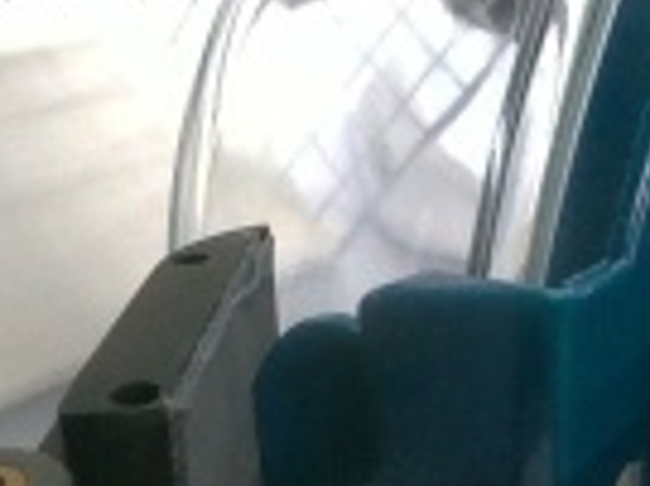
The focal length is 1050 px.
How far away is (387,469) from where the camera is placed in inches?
3.73

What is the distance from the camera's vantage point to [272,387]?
0.333 ft

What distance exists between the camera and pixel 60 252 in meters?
0.388

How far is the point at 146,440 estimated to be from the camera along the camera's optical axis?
0.078m

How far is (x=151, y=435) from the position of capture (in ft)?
0.255

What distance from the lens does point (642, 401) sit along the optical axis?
0.097 metres

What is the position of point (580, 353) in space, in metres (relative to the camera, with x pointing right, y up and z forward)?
(0.022, -0.009, 0.086)

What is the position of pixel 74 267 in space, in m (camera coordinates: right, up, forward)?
(-0.088, -0.009, 0.387)

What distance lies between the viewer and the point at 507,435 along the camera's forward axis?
88 millimetres

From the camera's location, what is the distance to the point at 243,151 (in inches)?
6.53

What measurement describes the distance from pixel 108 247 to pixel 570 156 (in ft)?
1.058

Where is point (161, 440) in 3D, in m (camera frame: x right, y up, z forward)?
(-0.012, -0.015, 0.078)

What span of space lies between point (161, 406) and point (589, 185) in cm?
4.2

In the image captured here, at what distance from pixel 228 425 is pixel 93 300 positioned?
300 millimetres

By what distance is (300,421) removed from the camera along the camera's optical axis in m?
0.101
